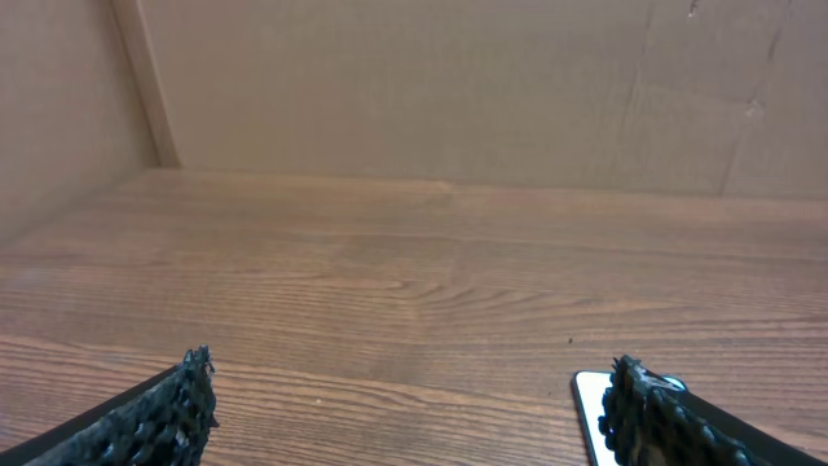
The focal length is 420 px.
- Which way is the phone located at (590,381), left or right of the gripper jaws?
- My answer: right.
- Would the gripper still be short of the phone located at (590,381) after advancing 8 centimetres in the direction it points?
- Yes.
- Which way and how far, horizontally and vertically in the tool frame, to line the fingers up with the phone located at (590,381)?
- Move the gripper 12.5 centimetres to the right and 15.2 centimetres down.
